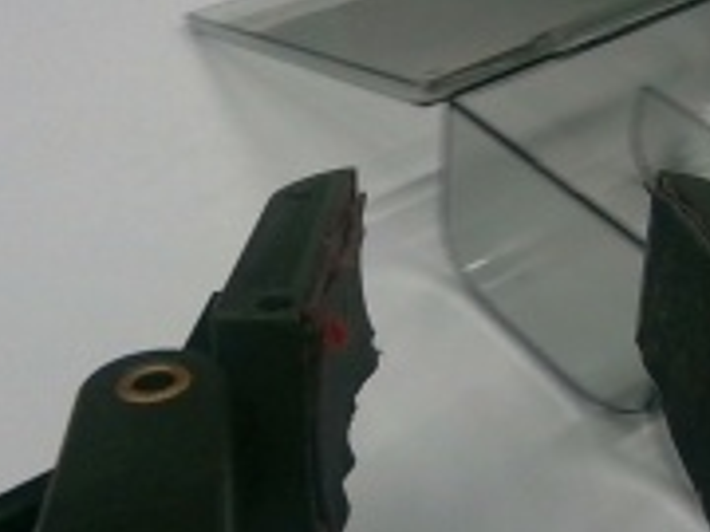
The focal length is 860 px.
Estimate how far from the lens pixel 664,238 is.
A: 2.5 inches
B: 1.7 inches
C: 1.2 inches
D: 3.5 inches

D

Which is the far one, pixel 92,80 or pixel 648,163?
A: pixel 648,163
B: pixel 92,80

B

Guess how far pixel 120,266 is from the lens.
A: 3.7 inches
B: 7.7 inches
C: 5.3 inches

B

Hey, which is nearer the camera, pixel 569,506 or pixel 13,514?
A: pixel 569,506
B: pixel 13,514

B

